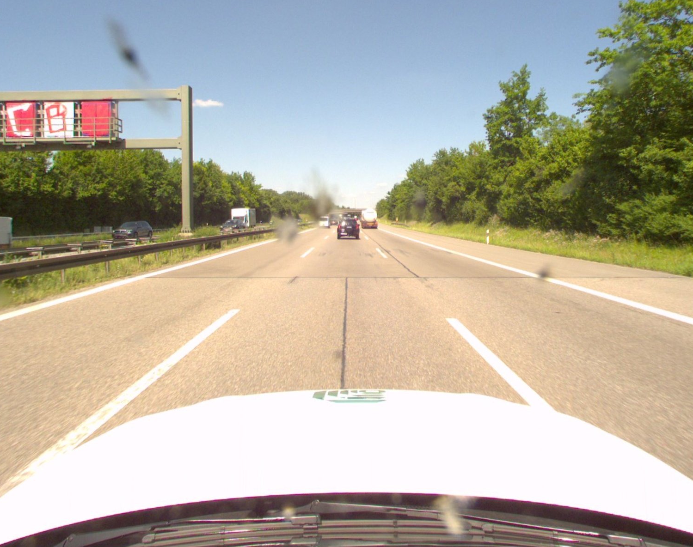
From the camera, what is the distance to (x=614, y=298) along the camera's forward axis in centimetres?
851

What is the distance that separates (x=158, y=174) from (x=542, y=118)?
5474 cm

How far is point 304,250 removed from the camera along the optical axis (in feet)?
71.6

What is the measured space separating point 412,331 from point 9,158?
45.0m

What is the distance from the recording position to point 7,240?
19.3 metres

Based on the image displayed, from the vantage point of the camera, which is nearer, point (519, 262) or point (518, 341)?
point (518, 341)

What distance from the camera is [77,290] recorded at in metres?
9.70

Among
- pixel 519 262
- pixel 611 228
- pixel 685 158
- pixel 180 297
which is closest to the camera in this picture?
pixel 180 297

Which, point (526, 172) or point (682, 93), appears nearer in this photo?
point (682, 93)

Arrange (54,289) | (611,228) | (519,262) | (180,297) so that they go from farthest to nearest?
(611,228)
(519,262)
(54,289)
(180,297)

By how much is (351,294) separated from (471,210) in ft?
147

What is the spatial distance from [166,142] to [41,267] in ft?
46.3

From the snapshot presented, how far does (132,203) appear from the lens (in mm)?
60314

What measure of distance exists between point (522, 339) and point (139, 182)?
2504 inches

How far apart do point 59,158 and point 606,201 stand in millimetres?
53079

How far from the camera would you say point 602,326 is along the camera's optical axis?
6.32 metres

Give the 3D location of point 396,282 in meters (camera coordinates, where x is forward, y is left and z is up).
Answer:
(10.73, -1.17, -0.19)

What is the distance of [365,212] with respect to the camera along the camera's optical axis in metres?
74.4

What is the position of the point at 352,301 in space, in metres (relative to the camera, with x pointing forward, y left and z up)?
(8.28, -0.11, -0.48)

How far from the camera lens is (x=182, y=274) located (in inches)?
489

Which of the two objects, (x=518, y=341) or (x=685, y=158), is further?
(x=685, y=158)

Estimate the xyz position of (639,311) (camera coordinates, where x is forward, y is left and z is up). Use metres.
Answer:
(7.36, -4.70, -0.58)

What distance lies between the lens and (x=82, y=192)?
155ft
